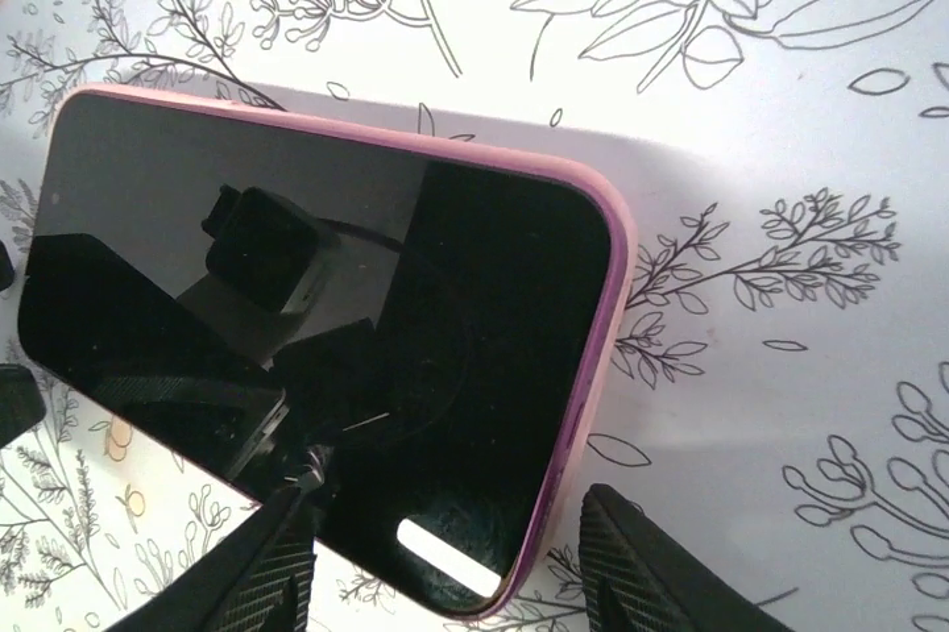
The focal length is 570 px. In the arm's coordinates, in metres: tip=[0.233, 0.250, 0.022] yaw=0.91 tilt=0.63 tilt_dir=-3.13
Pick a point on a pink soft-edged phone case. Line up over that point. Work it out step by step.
Pink soft-edged phone case: pixel (547, 167)
Spot straight below the gripper: (451, 522)
Gap right in the picture ~ 0.017 m
Gap up in the picture ~ 0.058 m
Picture right, in the arm's axes = (cos(yaw), sin(yaw)) = (cos(0.91), sin(0.91)) = (0.614, 0.790)
Picture up, in the arm's axes = (-sin(yaw), cos(yaw)) = (-0.790, 0.614)
Move = gap right * picture right + gap up * picture up = 0.017 * (0.614, 0.790) + 0.058 * (-0.790, 0.614) = (-0.035, 0.049) m
Goal = tip + move = (0.233, 0.250) + (-0.035, 0.049) = (0.198, 0.299) m
Length of the move = sqrt((-0.035)**2 + 0.049**2) = 0.060 m
Already lined up (within 0.02 m)? 0.060 >= 0.02, so no
